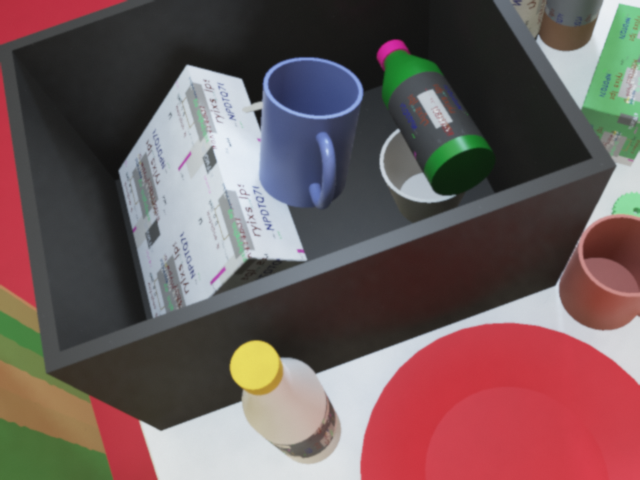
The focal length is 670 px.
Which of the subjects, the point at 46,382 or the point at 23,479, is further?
the point at 46,382

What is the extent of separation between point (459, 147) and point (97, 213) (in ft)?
1.127

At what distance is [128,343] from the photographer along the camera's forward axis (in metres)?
0.440

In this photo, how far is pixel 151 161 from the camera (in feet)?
2.160

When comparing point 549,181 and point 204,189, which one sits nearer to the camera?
point 549,181

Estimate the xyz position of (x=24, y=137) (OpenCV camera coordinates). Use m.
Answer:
(-0.230, -0.080, 0.525)

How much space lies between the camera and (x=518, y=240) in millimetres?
509

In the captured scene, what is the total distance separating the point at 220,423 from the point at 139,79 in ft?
1.096

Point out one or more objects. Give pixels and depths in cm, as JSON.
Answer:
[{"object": "bottle", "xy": [433, 122], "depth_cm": 57.3}, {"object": "box", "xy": [204, 196], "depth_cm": 57.9}]

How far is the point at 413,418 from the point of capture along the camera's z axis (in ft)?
1.970

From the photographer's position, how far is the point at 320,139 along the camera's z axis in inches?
19.80

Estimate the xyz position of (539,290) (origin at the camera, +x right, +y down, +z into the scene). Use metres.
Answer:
(0.209, 0.048, 0.641)

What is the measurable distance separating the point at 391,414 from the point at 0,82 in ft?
4.924

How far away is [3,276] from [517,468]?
1.225 metres

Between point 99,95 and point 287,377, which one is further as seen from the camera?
point 99,95

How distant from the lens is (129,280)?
2.202 ft

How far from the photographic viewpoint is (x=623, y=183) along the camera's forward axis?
0.682 meters

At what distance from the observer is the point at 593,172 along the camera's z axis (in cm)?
44.9
